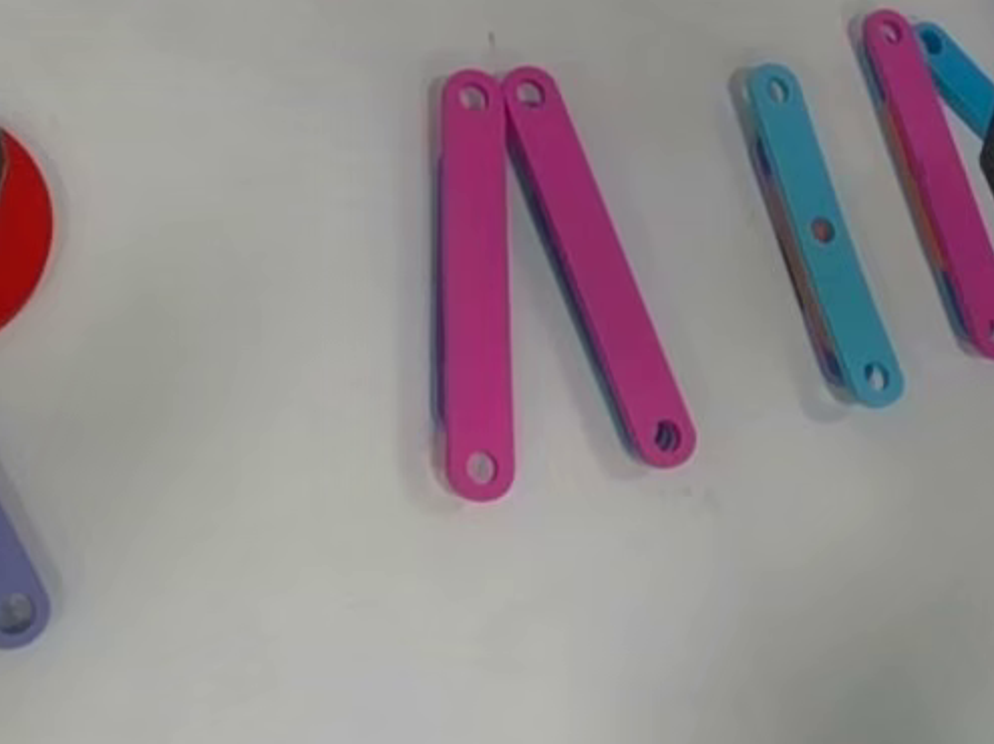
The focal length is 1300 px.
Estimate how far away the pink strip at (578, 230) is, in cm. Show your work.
Physical span ≈ 12.9 cm
Edges: (515, 70), (671, 464)
Apparent span = sqrt((671 - 515)^2 + (464 - 70)^2) = 424 px
Depth = focal length * physical span / apparent span = 1300 * 12.9 / 424 = 39.6 cm
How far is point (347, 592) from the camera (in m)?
0.347
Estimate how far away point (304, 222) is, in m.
0.379
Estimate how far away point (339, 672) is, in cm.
33.9
